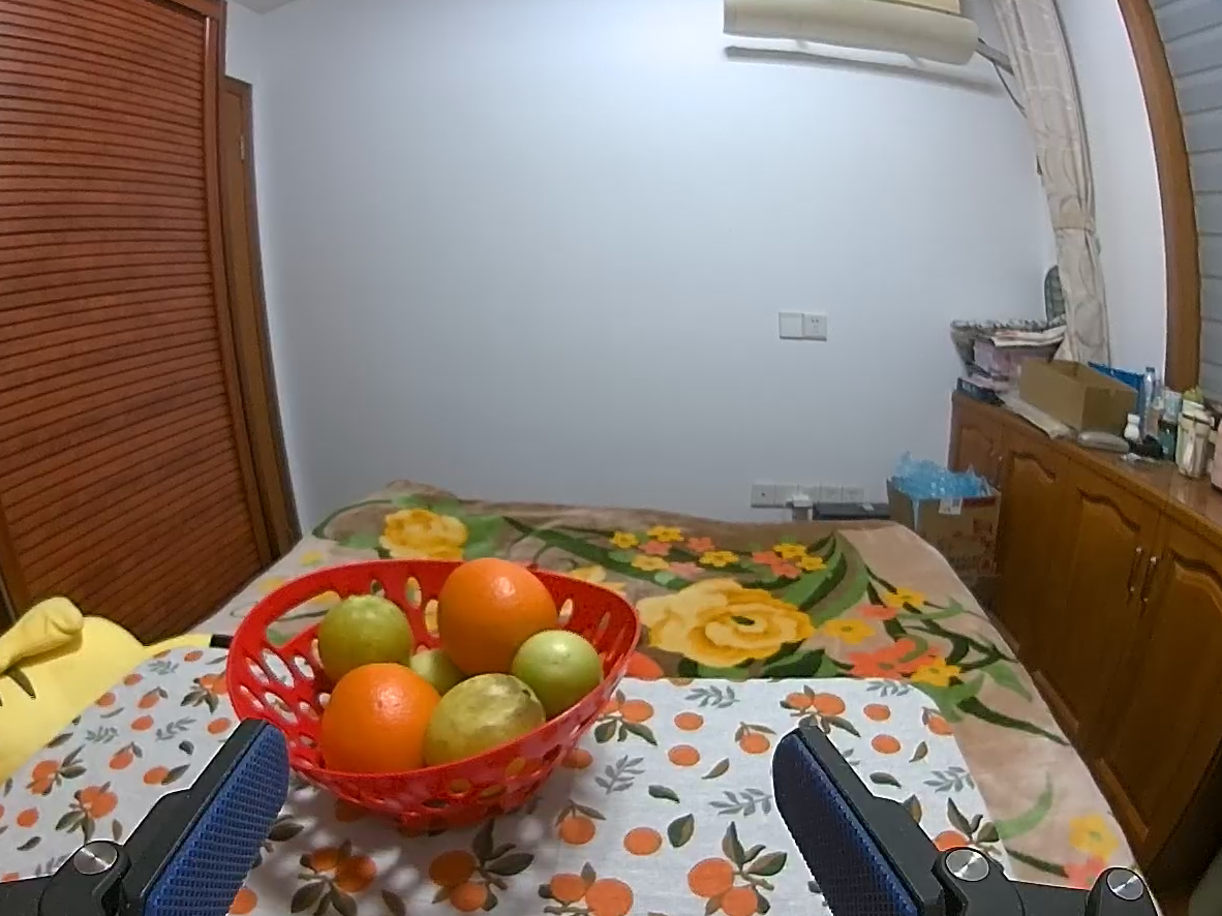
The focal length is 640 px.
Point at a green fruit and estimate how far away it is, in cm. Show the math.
Location: (487, 710)
Opposite edges: (425, 736), (532, 691)
Apparent size = sqrt((532 - 425)^2 + (736 - 691)^2) = 116 px
Real size: about 5.7 cm
Distance = focal length * real size / apparent size = 640 * 5.7 / 116 = 31.4 cm
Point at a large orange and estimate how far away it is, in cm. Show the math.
Location: (493, 603)
Opposite edges: (447, 654), (531, 571)
Apparent size = sqrt((531 - 447)^2 + (654 - 571)^2) = 118 px
Real size: about 7.5 cm
Distance = focal length * real size / apparent size = 640 * 7.5 / 118 = 40.7 cm
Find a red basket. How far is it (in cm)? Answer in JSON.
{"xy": [275, 682], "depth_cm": 37.3}
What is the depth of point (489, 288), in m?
2.082
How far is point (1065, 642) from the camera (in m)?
1.159
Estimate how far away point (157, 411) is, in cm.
107.1
